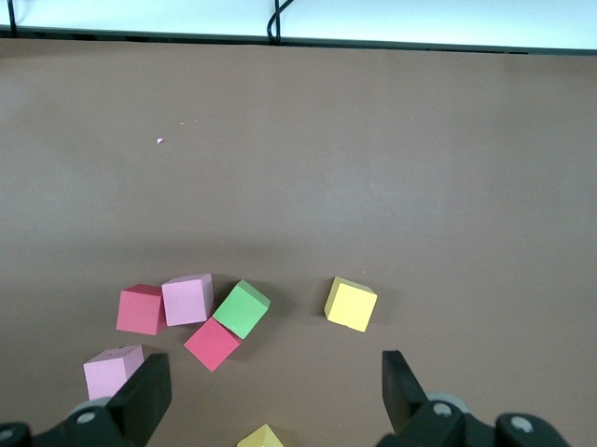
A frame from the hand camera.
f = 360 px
1. to reach the green cube at pixel <243, 307> do the jaws go right?
No
2. How far is the red block at pixel <212, 344> from my fingertips, in centimetres?
Roughly 40.3 cm
3. Say the depth of the pink block at pixel <142, 314>. Report lengths in centimetres.
Roughly 53.2 cm
4. The pink block at pixel <142, 314> is to the right of the end effector, true?
No
5. Is the fingertip distance to the yellow foam cube at pixel <351, 300> shorter than 20 cm?
No
